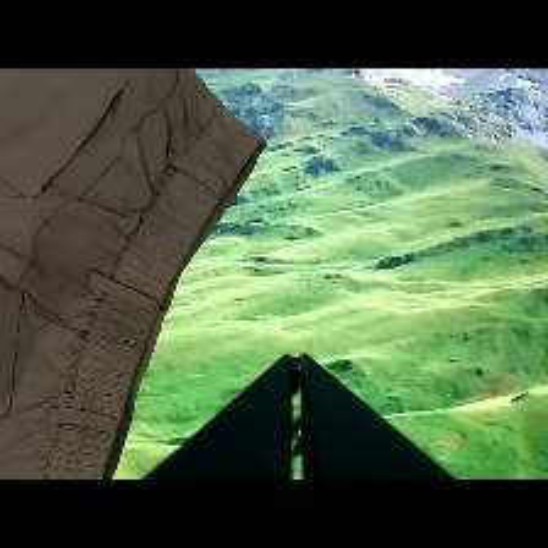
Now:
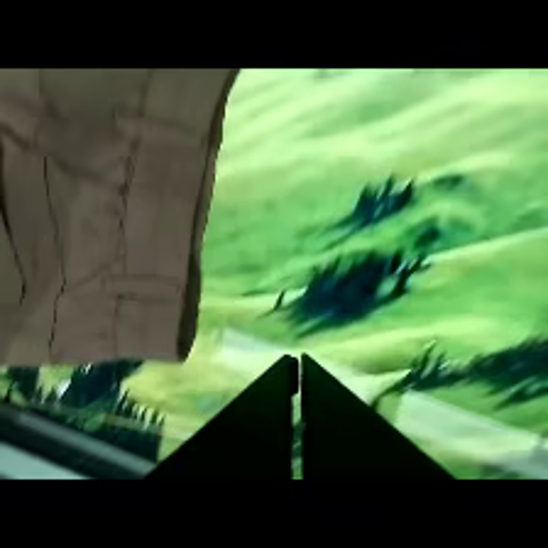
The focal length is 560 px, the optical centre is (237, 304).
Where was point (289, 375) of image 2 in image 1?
on the gripper
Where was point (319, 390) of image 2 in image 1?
on the gripper
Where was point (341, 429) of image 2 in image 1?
on the gripper
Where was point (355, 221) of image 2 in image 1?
hidden
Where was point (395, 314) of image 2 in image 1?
hidden
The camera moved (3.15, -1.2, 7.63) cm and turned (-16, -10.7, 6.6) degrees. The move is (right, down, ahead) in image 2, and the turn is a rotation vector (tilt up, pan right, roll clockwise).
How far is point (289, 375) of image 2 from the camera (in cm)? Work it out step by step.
Match in image 1: it moves with the camera, so can't triangulate
Depth: about 14.9 cm
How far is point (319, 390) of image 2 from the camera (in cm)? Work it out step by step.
Match in image 1: it moves with the camera, so can't triangulate
Depth: about 13.6 cm
